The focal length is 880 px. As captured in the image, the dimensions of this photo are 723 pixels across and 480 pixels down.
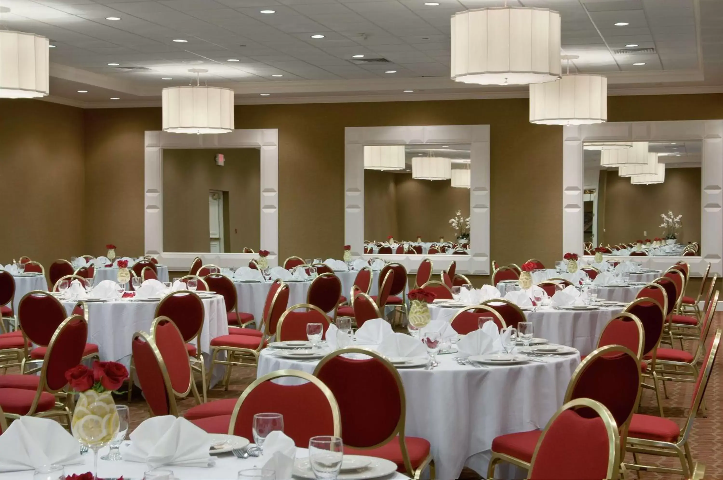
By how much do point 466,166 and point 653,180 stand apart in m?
3.02

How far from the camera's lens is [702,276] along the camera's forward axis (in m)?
13.8

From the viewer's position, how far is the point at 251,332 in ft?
26.0

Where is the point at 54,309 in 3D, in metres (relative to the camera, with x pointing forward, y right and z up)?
(6.52, -2.27, -0.51)

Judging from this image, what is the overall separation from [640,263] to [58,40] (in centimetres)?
924

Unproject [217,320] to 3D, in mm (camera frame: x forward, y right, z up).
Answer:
(7730, -1265, -709)

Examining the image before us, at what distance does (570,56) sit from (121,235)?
8439mm

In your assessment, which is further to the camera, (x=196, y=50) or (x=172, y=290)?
(x=196, y=50)

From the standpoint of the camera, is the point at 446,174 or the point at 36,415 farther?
the point at 446,174

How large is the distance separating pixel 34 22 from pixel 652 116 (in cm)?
908

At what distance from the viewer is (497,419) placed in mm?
4230

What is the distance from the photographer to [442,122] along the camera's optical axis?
14406 millimetres

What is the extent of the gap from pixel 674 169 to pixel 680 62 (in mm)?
2261

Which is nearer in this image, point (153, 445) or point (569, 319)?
point (153, 445)

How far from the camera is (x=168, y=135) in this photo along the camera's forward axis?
15.1 m

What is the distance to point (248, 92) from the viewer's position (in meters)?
14.4

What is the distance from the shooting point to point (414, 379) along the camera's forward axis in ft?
13.8

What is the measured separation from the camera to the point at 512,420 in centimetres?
429

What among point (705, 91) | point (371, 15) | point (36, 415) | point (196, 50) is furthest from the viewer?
point (705, 91)

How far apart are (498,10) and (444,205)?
26.0 ft

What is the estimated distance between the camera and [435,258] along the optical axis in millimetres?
14641

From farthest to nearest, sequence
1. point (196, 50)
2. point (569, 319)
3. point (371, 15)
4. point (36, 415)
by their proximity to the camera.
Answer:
point (196, 50)
point (371, 15)
point (569, 319)
point (36, 415)

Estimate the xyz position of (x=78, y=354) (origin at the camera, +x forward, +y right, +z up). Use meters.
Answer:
(5.23, -1.68, -0.68)
